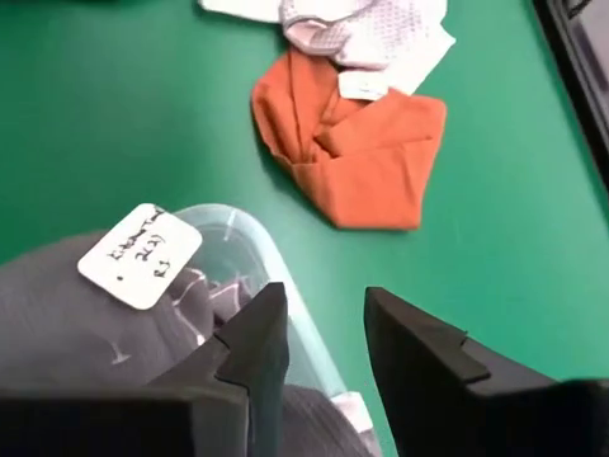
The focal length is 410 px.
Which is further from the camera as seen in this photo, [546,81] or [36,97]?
[546,81]

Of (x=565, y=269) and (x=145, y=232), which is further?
(x=565, y=269)

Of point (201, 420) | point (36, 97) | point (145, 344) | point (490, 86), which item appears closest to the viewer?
point (201, 420)

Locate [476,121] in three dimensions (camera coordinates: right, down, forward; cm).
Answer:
(19.0, -11.9, 46.2)

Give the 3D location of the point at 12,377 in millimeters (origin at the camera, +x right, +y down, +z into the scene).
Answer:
(-119, 61, 162)

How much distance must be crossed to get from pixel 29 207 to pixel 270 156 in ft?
0.682

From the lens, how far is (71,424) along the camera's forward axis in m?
0.035

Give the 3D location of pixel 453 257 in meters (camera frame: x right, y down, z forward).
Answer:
(0.145, 0.028, 0.405)

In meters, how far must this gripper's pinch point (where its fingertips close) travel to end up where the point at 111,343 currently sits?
0.114

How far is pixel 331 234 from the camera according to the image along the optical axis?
38.2cm

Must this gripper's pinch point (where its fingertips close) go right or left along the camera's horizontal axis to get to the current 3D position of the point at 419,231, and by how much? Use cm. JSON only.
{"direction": "right", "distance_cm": 10.4}

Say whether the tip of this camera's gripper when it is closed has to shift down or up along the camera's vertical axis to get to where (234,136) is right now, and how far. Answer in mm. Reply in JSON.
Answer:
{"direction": "up", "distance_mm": 106}

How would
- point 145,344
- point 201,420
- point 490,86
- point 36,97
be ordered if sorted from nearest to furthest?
point 201,420 < point 145,344 < point 36,97 < point 490,86

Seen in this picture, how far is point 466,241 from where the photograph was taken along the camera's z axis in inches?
16.25

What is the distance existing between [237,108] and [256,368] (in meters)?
0.365

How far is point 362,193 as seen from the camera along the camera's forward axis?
14.92 inches

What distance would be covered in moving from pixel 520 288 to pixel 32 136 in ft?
1.549

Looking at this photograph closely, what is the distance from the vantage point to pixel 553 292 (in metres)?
0.420

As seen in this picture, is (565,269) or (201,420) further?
(565,269)

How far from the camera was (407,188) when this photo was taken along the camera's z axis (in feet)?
1.274

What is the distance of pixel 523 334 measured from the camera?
39.8 centimetres

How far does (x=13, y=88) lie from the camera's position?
1.150 feet

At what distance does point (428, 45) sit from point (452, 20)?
0.069 metres

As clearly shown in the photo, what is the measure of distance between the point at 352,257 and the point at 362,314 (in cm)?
5.2

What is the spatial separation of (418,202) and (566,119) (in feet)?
0.831

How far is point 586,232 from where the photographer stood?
453mm

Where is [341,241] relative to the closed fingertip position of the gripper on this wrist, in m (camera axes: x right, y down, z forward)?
(0.027, -0.007, 0.272)
